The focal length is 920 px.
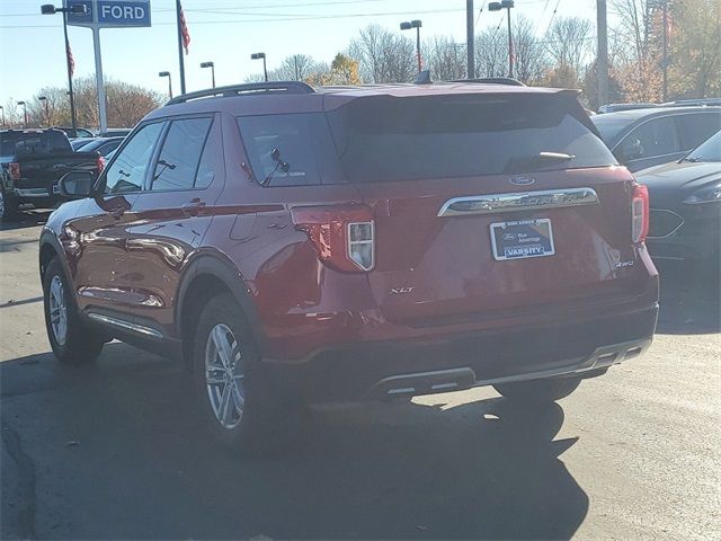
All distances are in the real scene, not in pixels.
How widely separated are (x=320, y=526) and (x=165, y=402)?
229cm

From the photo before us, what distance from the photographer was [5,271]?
41.6 ft

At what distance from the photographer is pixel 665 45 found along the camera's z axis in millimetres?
41062

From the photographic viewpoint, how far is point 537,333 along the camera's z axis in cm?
421

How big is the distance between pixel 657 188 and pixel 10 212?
624 inches

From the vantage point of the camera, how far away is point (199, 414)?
5.45 metres

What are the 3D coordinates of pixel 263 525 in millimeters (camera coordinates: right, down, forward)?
(-421, 1103, 3957)

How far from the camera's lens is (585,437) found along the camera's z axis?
197 inches

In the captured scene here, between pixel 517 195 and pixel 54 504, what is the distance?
8.51ft

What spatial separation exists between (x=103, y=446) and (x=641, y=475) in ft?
9.42

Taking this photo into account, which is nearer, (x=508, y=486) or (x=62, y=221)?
(x=508, y=486)

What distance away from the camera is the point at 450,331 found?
4.05 metres

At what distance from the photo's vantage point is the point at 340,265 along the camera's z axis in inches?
157

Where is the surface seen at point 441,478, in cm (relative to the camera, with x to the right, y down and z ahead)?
(39, 101, 444)

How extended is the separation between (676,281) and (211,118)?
6112 mm

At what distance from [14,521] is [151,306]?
172 centimetres

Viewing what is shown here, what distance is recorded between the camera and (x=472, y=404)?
569 centimetres

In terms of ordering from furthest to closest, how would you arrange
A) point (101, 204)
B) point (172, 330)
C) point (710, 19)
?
point (710, 19), point (101, 204), point (172, 330)

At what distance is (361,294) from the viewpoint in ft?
13.0

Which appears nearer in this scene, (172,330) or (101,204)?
(172,330)

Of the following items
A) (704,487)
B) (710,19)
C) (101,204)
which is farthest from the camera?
(710,19)

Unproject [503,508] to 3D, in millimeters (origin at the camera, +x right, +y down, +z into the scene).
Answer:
(630, 1054, 4047)

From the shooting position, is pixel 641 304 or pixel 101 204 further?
pixel 101 204
